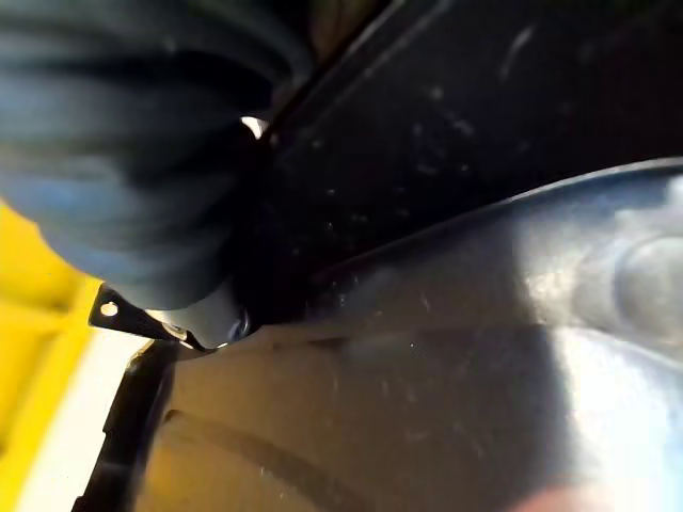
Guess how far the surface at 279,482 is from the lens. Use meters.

Depth: 0.120 m.

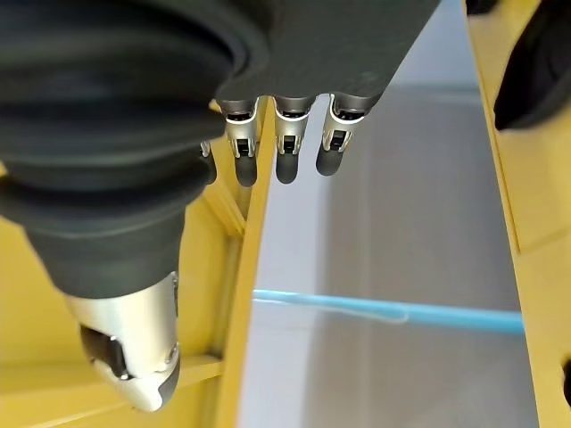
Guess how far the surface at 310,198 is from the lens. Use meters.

Depth: 0.815 m.

